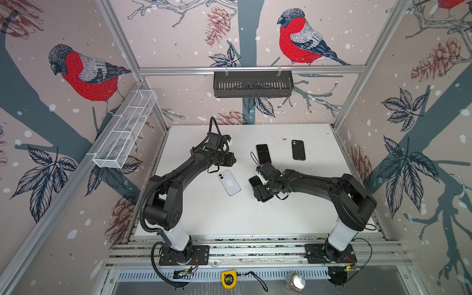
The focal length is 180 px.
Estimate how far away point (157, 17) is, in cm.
78.4
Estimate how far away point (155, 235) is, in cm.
51.3
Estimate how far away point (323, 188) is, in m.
0.521
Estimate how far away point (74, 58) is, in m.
0.619
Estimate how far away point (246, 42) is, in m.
0.877
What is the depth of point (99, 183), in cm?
71.6
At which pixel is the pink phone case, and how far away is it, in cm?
(264, 157), 107.8 cm
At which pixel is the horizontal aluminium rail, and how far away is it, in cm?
(255, 69), 96.2 cm
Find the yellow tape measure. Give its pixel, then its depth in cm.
(227, 276), 68.3 cm
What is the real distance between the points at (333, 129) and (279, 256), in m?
0.905
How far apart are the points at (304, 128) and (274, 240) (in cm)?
75.0
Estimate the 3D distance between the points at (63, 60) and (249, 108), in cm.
87.3
